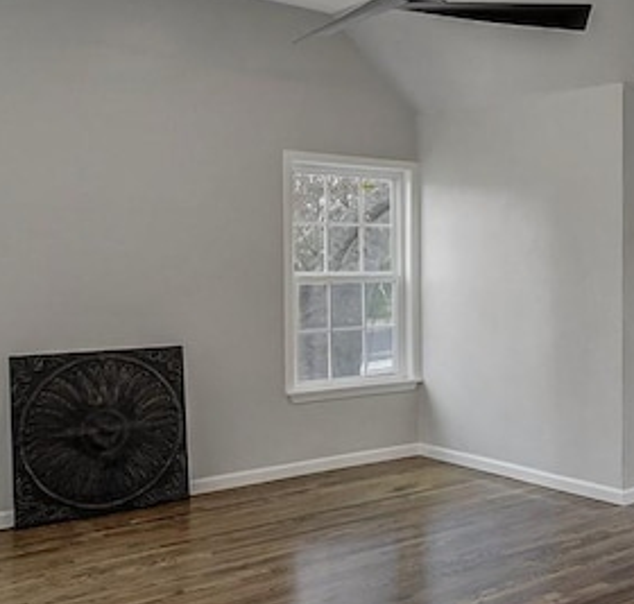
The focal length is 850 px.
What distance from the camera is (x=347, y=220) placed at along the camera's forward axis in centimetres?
599

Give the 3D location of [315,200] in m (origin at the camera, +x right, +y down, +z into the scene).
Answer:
(-0.03, -0.69, 5.81)

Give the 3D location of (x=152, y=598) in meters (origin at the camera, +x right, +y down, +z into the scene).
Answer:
(-0.69, 1.24, 3.54)

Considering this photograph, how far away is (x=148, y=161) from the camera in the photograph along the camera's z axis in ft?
15.8

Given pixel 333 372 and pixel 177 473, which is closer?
pixel 177 473

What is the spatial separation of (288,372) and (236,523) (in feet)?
4.06

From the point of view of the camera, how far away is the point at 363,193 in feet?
20.0

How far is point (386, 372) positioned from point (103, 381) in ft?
7.61

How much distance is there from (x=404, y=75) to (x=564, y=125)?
3.72 ft

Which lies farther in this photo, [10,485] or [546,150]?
[546,150]

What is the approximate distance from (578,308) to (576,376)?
1.32 feet

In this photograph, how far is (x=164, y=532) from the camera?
439 cm

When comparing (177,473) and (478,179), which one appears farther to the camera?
(478,179)

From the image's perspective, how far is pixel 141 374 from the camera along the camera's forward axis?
15.6ft

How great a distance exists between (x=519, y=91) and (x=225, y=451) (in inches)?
113

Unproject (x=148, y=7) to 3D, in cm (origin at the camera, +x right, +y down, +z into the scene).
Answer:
(-97, -169, 478)

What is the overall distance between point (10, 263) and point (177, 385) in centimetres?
122

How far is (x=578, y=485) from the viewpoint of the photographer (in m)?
5.45

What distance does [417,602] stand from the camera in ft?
12.0

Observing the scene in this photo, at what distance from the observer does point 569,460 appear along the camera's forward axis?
18.1 ft

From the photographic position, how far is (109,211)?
15.3ft
